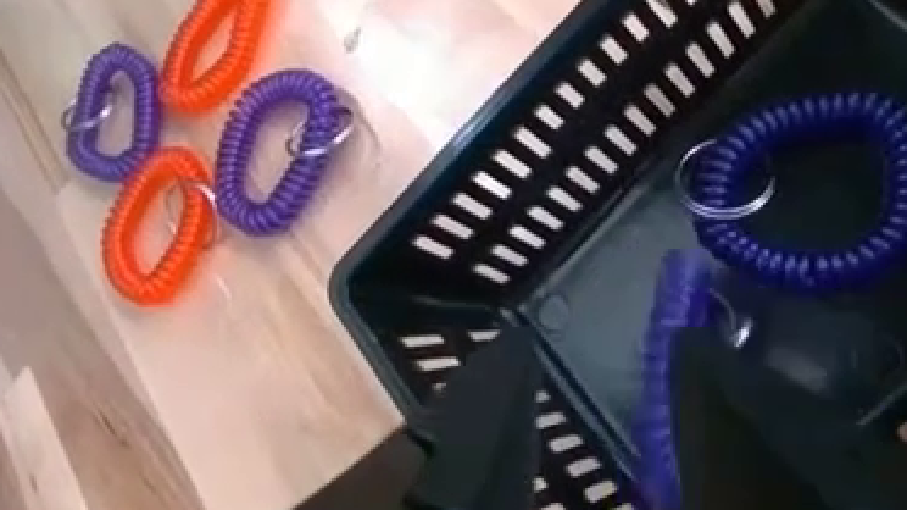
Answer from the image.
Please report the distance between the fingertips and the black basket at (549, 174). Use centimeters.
8.7 cm

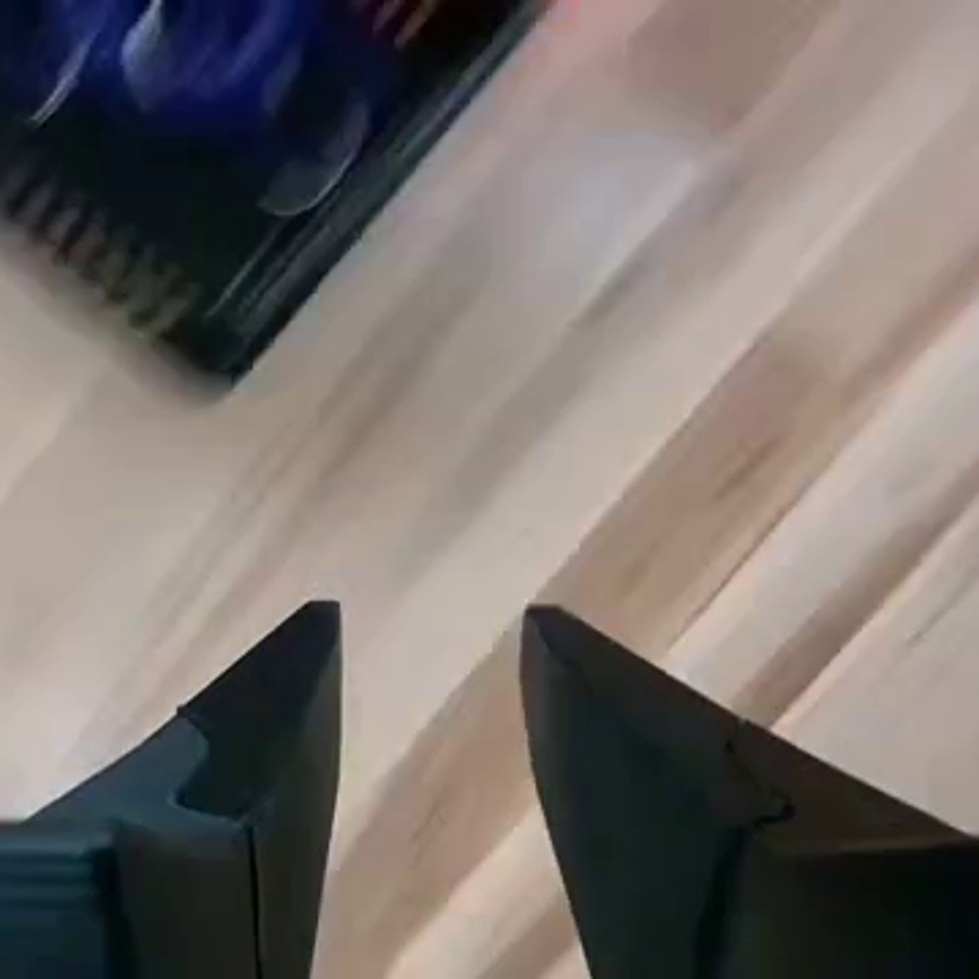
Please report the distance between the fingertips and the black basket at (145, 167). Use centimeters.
16.0 cm

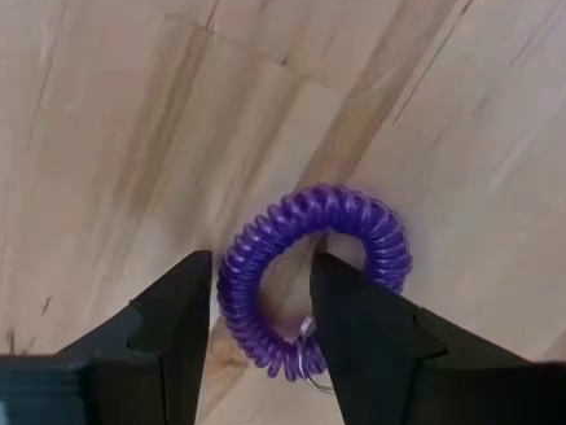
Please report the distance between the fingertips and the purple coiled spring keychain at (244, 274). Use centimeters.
1.5 cm

